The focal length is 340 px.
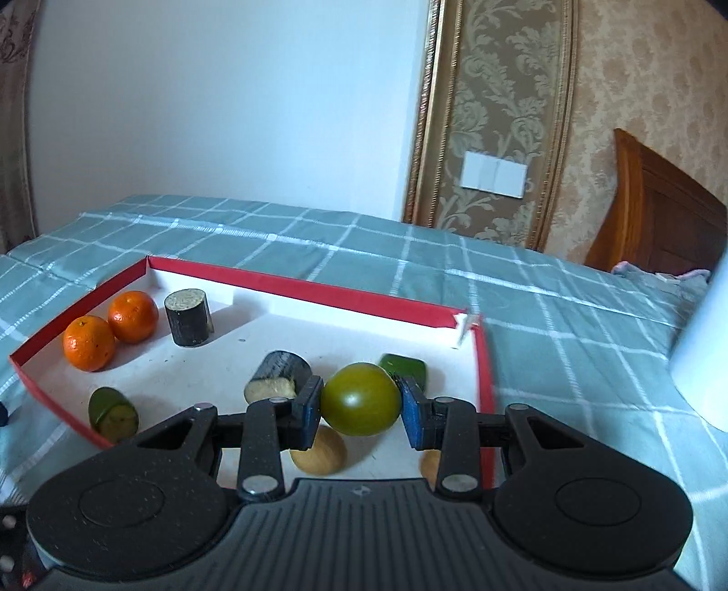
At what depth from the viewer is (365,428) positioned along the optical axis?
0.118 metres

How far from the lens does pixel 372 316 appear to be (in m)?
0.275

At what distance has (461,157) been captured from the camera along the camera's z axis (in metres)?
0.714

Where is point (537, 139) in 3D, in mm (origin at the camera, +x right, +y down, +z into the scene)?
(440, -412, 695)

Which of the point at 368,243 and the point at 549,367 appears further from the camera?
the point at 368,243

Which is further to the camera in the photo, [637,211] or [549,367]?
[637,211]

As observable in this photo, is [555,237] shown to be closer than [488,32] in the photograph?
No

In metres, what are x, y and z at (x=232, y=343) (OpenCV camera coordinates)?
(-0.098, 0.030, 0.248)

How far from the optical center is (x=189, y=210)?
546 mm

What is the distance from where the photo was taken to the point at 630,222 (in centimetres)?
72.2

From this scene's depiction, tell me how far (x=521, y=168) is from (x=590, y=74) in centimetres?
42.3

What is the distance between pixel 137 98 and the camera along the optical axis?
64.5 centimetres

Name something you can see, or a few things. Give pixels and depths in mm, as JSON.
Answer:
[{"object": "round tomato", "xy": [361, 399], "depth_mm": 117}, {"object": "wallpaper", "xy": [501, 91], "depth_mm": 637}]

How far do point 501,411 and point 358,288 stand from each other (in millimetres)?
195

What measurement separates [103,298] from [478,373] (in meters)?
0.313

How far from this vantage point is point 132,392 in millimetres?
188

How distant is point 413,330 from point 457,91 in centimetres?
64.3

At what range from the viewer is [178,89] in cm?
65.4
